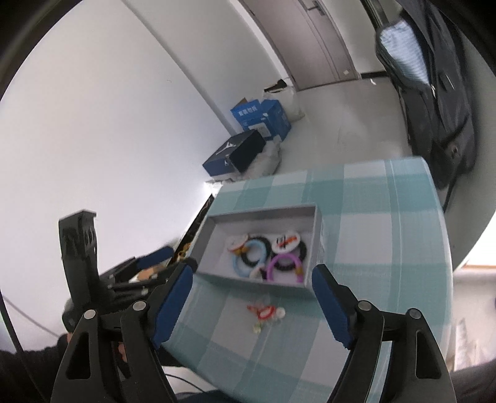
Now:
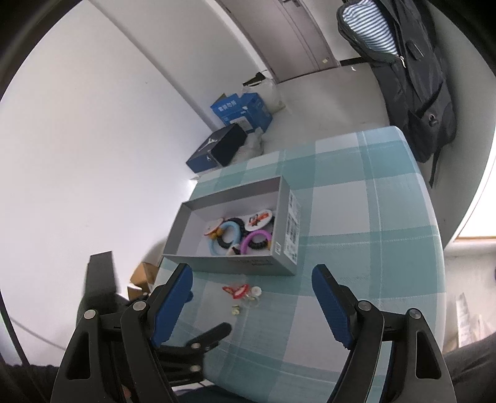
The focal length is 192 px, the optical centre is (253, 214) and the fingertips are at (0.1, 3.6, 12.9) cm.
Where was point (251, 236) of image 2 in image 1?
[277, 258]
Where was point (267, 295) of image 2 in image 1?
[291, 316]
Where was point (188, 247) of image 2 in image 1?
[210, 261]
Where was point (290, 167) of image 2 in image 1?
[318, 190]
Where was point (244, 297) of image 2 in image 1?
[269, 318]
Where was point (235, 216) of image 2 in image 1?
[261, 235]
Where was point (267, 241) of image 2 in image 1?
[295, 265]
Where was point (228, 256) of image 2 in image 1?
[256, 279]
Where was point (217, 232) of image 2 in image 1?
[242, 249]
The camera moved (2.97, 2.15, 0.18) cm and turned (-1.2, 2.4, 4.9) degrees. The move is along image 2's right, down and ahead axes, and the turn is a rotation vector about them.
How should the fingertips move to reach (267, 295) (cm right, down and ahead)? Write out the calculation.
In image 1: (291, 316)
Lens distortion: too large to triangulate
Depth ≈ 20.7 cm
Right of the camera ≈ 1.7 cm
Down from the camera ≈ 9.3 cm
From the fingertips = (right, down, depth) - fingertips = (1.7, 9.3, 20.7) - (0.1, 3.6, 12.9) = (1.6, 5.7, 7.8) cm
Between the fingers? no
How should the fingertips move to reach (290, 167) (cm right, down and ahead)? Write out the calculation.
In image 1: (318, 190)
Lens distortion: too large to triangulate
Depth ≈ 30.6 cm
Right of the camera ≈ 6.1 cm
Down from the camera ≈ -7.8 cm
From the fingertips = (right, down, depth) - fingertips = (6.1, -7.8, 30.6) - (0.1, 3.6, 12.9) = (6.0, -11.4, 17.7) cm
Between the fingers? no
